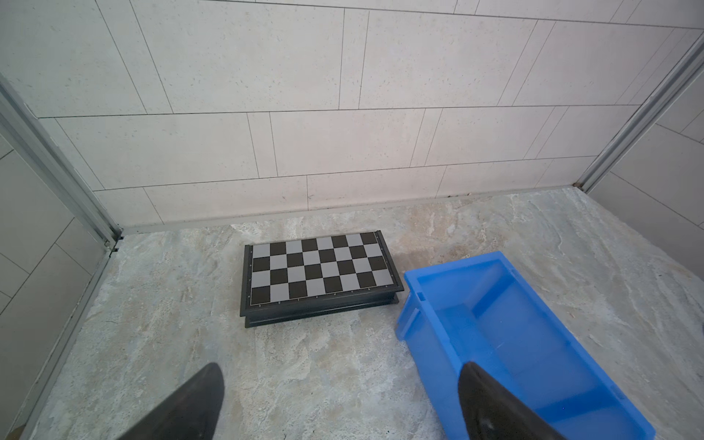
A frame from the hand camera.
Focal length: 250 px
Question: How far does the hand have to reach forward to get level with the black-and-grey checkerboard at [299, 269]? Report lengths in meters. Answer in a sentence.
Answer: For the fingertips to be even with the black-and-grey checkerboard at [299, 269], the arm must advance 0.261 m.

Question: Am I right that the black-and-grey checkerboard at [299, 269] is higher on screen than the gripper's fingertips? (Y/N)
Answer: Y.

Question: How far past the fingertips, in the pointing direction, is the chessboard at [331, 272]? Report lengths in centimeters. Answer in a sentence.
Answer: The axial distance from the jaws to the chessboard at [331, 272] is 25.8 cm.

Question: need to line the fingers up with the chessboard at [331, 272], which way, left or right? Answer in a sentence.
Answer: From the hand's current position, the chessboard at [331, 272] is to the left.

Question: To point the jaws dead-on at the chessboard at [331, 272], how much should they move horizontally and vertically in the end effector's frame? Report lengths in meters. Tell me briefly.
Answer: Move 0.021 m to the left and 0.151 m down.

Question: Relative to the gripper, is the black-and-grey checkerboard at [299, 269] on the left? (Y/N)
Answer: Y

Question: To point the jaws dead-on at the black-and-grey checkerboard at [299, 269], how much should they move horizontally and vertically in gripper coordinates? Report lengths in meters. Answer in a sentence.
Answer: The gripper should go 0.072 m to the left and 0.148 m down.

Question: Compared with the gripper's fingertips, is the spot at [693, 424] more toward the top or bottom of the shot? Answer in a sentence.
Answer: The spot at [693, 424] is closer to the bottom edge than the gripper's fingertips.

